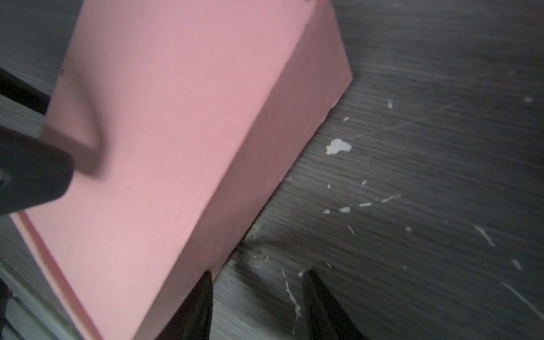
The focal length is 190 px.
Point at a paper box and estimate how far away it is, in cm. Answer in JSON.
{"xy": [199, 90], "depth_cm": 6.5}
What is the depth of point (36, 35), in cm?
16.5
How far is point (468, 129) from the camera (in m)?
0.077
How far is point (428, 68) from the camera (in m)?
0.080
